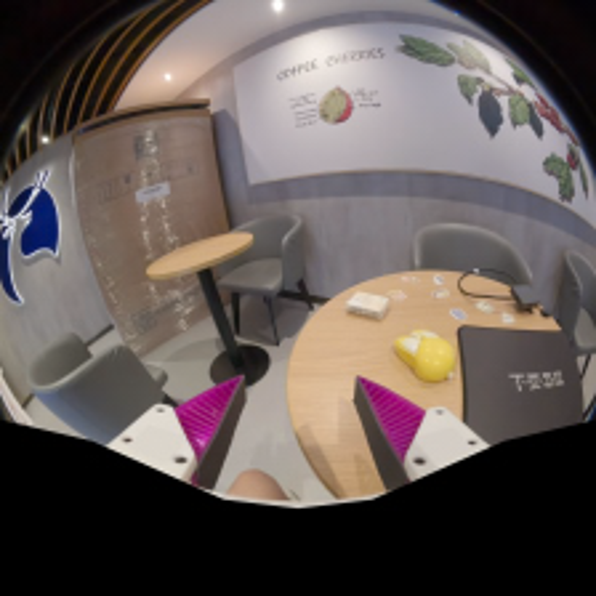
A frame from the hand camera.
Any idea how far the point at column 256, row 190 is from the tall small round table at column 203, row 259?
1090 millimetres
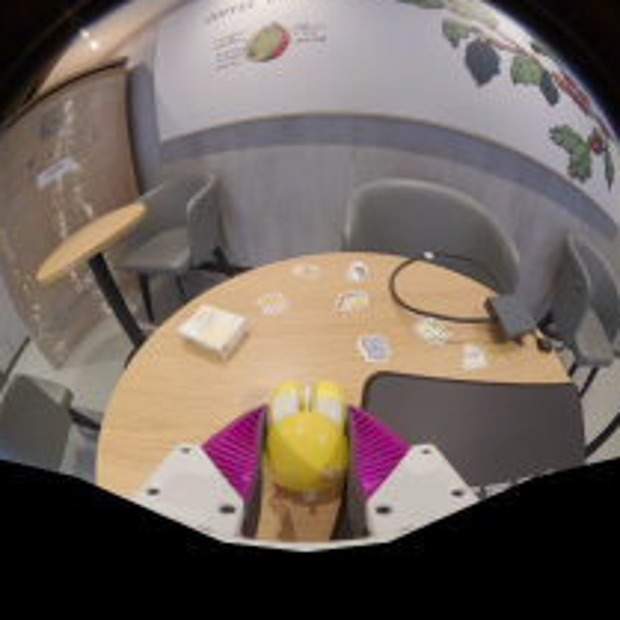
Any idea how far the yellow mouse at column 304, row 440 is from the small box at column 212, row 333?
173 millimetres
